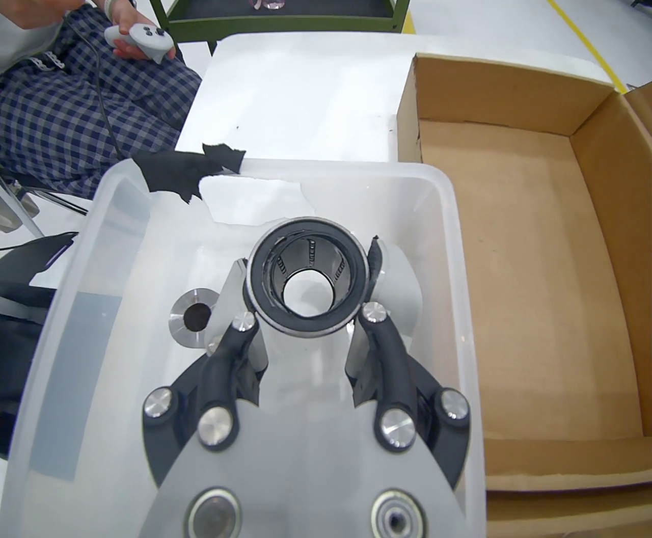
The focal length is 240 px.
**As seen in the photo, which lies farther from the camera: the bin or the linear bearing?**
bin

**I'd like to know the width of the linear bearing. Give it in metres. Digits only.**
0.051

